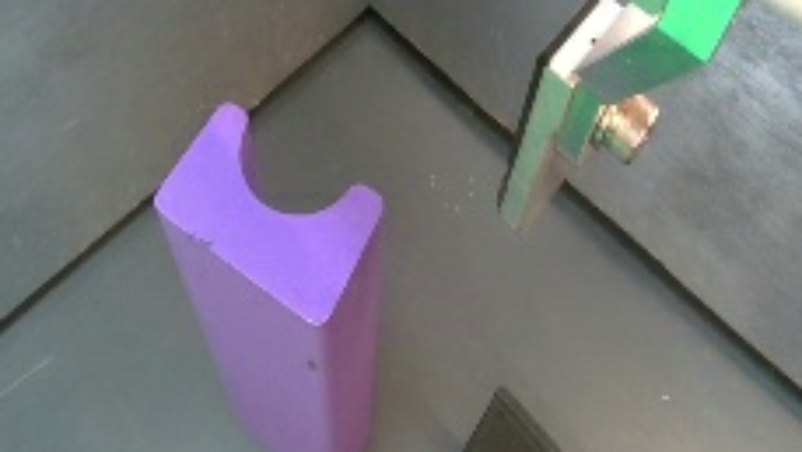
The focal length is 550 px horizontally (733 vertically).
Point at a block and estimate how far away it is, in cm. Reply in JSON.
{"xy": [285, 306], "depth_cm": 14.4}
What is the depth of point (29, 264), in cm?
30.0
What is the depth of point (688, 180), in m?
0.302
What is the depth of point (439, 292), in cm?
31.2
